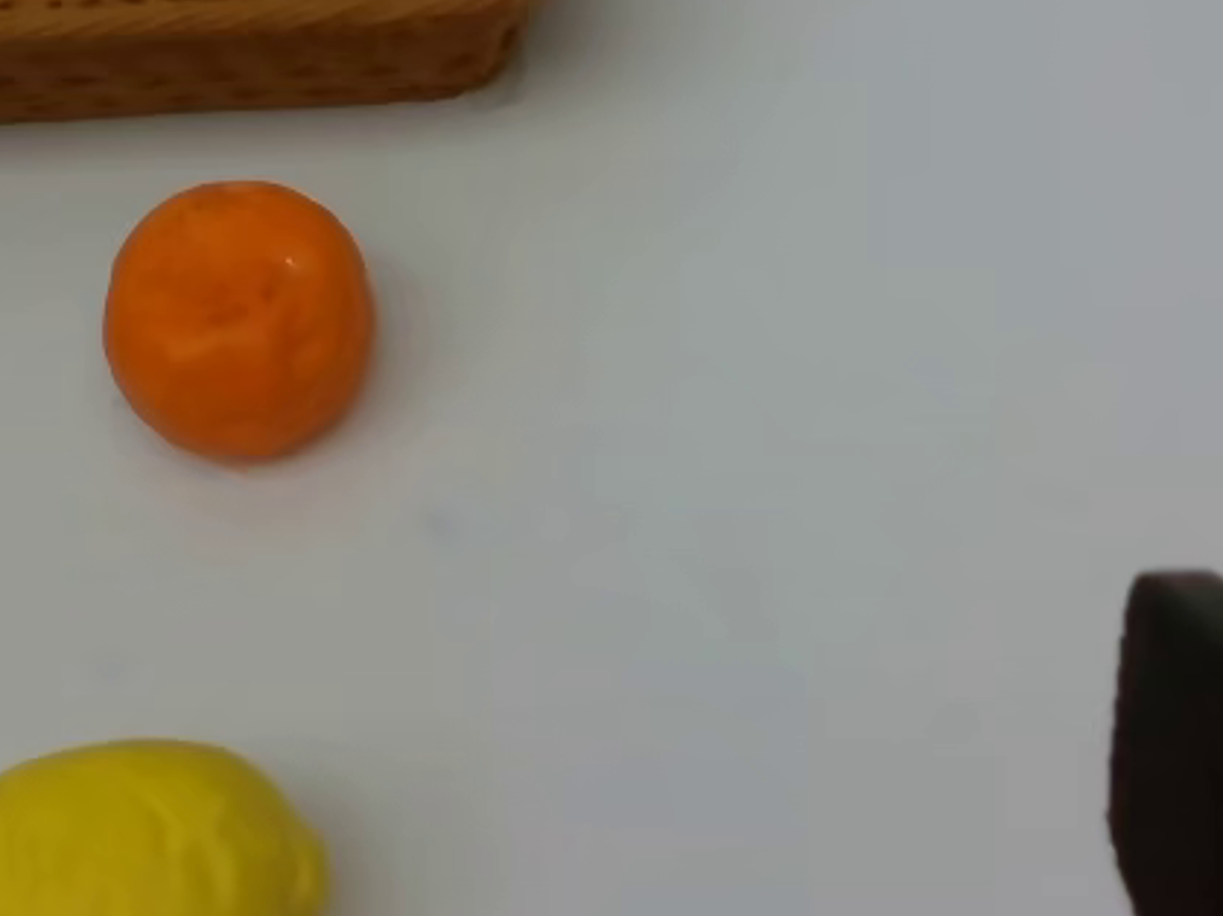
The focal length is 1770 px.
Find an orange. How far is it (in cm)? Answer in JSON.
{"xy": [237, 310], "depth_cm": 44.5}
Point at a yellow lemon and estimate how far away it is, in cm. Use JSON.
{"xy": [121, 832], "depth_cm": 34.5}
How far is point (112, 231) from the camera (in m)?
0.538
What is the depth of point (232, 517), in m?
0.461
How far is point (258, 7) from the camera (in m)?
0.507
